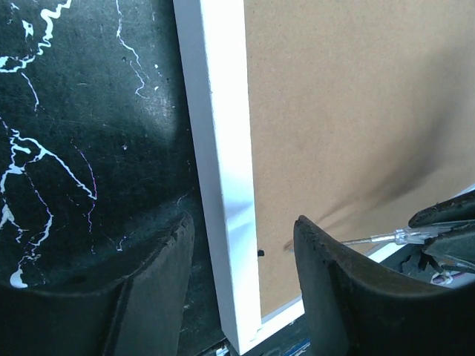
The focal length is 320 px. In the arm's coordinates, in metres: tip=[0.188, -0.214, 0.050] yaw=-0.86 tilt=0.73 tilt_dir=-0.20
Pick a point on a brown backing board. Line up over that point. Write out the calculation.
Brown backing board: pixel (381, 76)
Where the gripper would land: (230, 209)
Error right in the picture ≈ 0.108 m
Error up in the picture ≈ 0.055 m
Picture right, in the arm's axes = (cos(yaw), sin(yaw)) = (cos(-0.86), sin(-0.86)) = (0.652, -0.758)
Picture up, in the arm's axes = (-sin(yaw), cos(yaw)) = (0.758, 0.652)
Move = error right × picture right + error up × picture up = 0.108 × (0.652, -0.758) + 0.055 × (0.758, 0.652) = (0.112, -0.046) m
Goal = tip + move = (0.188, -0.214) + (0.112, -0.046) = (0.300, -0.260) m
Distance to move = √(0.112² + (-0.046)²) = 0.121 m
Lined up to begin with (within 0.02 m)? 0.121 ≥ 0.02, so no
